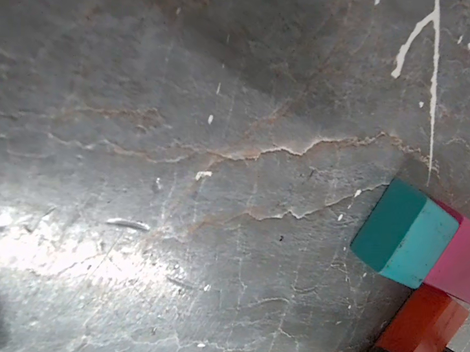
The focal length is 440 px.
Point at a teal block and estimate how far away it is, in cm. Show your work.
Position in the image: (408, 229)
Endpoints: (379, 271), (429, 199)
Apparent span = √((429 − 379)² + (271 − 199)²) = 88 px
True span ≈ 2.8 cm
Depth = focal length × true span ÷ apparent span = 440 × 2.8 ÷ 88 = 14.0 cm
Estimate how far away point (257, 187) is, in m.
0.12
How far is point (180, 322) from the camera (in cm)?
12.9
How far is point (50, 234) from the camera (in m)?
0.10
